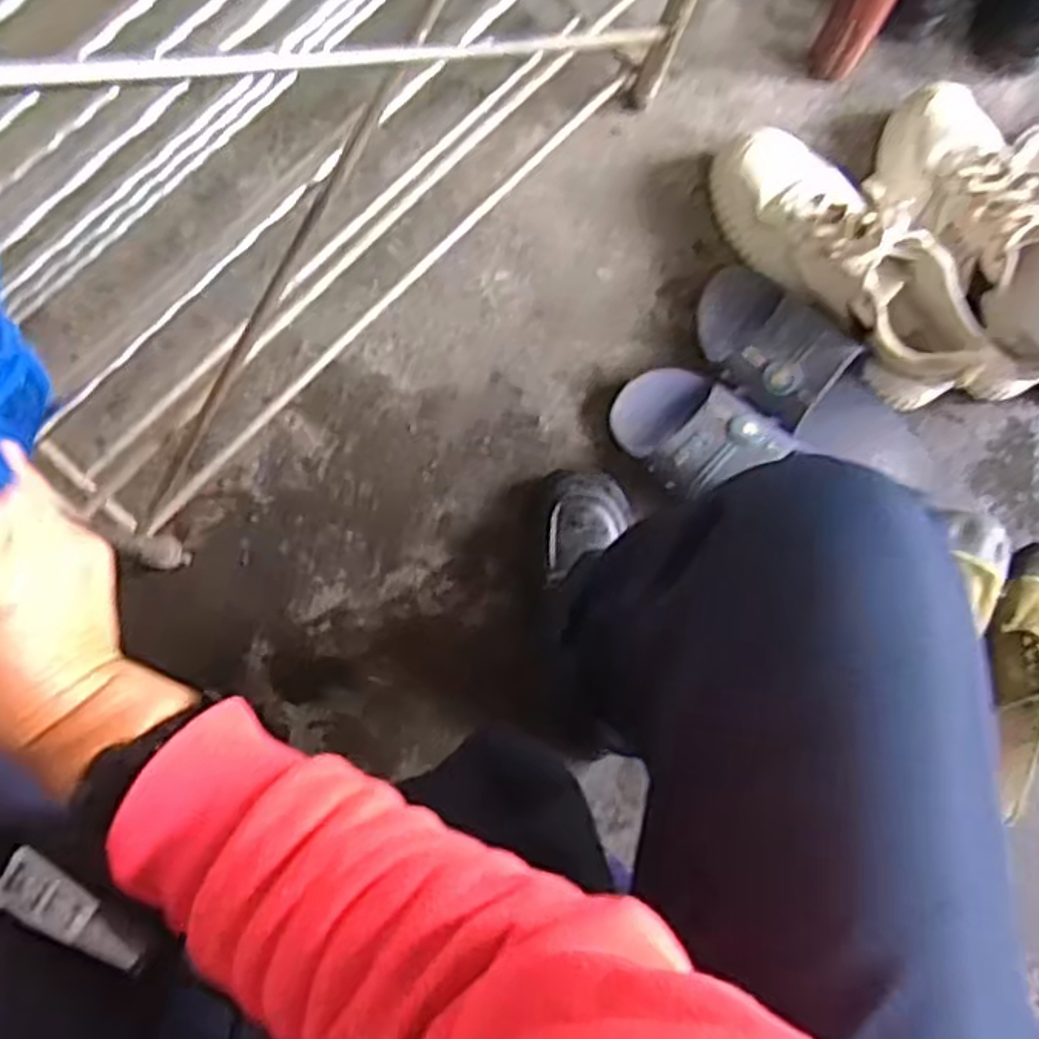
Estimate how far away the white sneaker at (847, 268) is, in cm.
82.4
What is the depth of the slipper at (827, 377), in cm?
83.1
